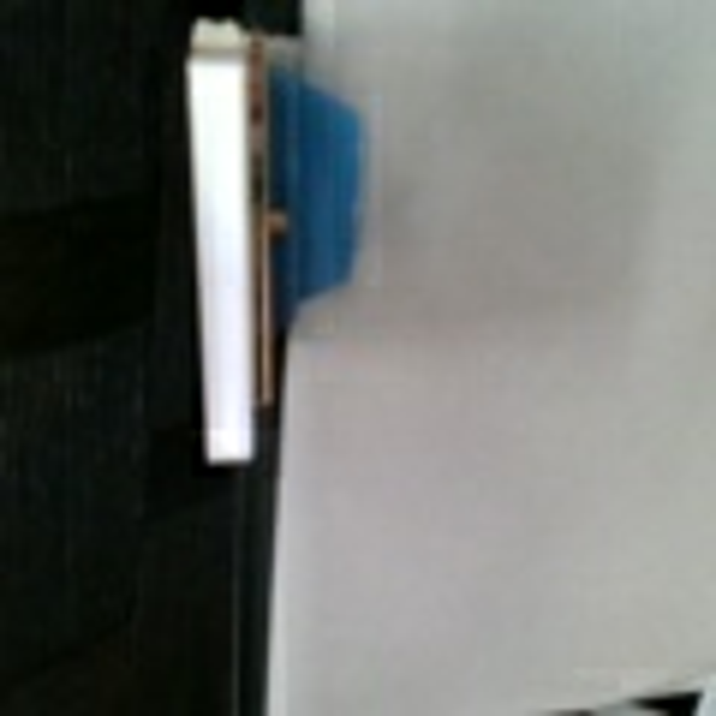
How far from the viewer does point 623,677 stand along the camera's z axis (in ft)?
0.647

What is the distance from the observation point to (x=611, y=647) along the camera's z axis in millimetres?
191

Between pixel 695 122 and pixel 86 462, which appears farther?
pixel 86 462

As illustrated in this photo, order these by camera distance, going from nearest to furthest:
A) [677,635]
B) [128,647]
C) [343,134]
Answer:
[343,134] → [677,635] → [128,647]

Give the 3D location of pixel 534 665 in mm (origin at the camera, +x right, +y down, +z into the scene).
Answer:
(30, 58, 188)

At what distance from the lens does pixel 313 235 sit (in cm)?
12.6

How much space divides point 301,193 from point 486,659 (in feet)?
0.347

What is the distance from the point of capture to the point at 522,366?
149mm

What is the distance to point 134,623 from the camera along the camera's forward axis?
0.239 meters

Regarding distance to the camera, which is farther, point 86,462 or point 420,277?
point 86,462

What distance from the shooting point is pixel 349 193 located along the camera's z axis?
4.93 inches

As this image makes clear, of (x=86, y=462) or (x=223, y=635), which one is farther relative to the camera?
(x=223, y=635)

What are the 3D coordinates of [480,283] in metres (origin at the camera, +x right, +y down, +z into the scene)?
(0.014, -0.016, 0.139)

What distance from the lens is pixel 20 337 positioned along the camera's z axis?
16.7cm

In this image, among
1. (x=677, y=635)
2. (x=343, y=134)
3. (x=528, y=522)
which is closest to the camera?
(x=343, y=134)

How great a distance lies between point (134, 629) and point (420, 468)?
12.3 centimetres

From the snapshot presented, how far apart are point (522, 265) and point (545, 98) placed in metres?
0.025

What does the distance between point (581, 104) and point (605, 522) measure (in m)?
0.080

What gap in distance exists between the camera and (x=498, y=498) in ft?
0.533

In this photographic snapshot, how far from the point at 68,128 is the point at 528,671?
0.136 metres

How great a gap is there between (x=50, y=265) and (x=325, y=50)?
0.072 meters

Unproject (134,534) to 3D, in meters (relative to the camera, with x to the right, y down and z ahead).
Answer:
(-0.061, 0.036, 0.220)

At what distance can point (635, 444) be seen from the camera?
0.163 m
